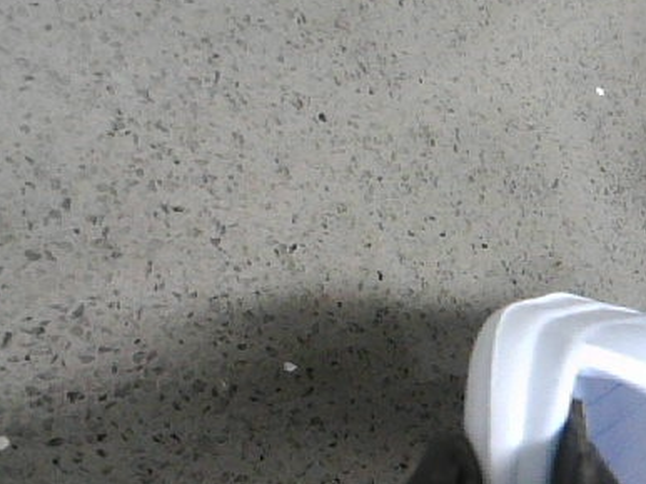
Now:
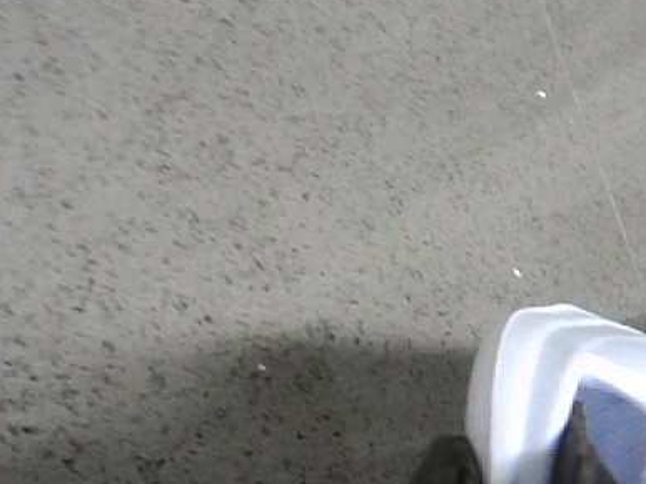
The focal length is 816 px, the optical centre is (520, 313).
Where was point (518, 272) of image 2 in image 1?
[600, 90]
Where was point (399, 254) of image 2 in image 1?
[490, 65]
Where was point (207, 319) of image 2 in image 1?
[322, 117]
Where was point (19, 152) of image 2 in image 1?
out of view
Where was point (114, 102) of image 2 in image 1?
out of view
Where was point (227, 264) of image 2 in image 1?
[335, 65]
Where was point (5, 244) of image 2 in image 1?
[138, 32]
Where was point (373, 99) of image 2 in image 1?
out of view
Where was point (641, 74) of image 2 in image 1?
out of view
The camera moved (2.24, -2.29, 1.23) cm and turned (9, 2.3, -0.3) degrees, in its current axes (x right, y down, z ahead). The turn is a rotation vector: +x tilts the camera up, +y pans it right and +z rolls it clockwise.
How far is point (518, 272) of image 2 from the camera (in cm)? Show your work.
Same point in image 1: (600, 90)
Lens distortion: small
With the camera's turn undone = (600, 90) rotated by (-9, -2.3, 0.3) degrees = (566, 224)
Disparity in x = 566 - 518 = 48 px
Pixels from centre = 566 - 520 = 46 px
Depth = (focal length * move right - pixels from centre * move ahead) / disparity = (816 * 2.24 - 46 * 1.23) / 48 = (1827.84 - 56.58) / 48 = 1771.26 / 48 = 36.9 cm
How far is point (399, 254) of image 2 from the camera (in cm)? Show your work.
Same point in image 1: (490, 65)
Lens distortion: small
With the camera's turn undone = (490, 65) rotated by (-9, -2.3, 0.3) degrees = (460, 199)
Disparity in x = 460 - 399 = 61 px
Pixels from centre = 460 - 520 = -60 px
Depth = (focal length * move right - pixels from centre * move ahead) / disparity = (816 * 2.24 - (-60) * 1.23) / 61 = (1827.84 - (-73.8)) / 61 = 1901.64 / 61 = 31.2 cm
